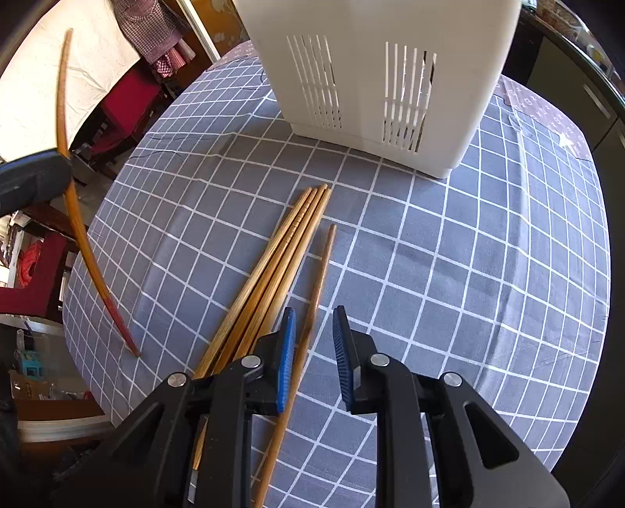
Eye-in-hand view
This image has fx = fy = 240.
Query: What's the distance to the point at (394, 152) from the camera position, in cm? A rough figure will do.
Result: Looks like 15 centimetres.
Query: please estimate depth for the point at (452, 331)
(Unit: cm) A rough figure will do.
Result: 12 centimetres, roughly.
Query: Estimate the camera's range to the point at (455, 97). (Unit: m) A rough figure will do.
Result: Roughly 0.08 metres.
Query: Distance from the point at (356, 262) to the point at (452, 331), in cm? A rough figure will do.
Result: About 7 centimetres apart.
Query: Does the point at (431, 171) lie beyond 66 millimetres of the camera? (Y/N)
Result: Y
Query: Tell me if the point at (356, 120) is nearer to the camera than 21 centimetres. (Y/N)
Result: Y
